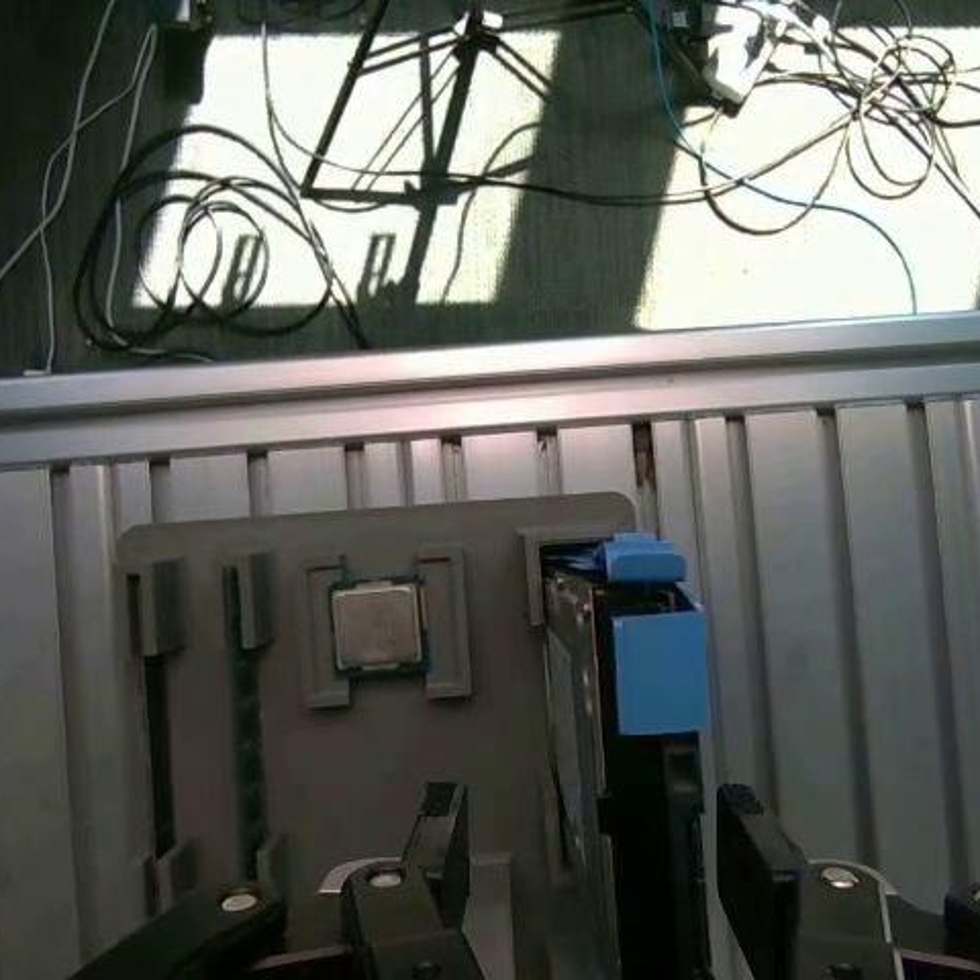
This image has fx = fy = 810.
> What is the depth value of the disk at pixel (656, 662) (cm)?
17.7
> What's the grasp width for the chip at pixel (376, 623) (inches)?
1.4
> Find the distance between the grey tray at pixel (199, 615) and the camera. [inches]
12.5
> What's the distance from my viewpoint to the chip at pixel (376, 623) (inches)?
12.3
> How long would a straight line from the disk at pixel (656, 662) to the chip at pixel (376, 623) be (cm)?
16.2
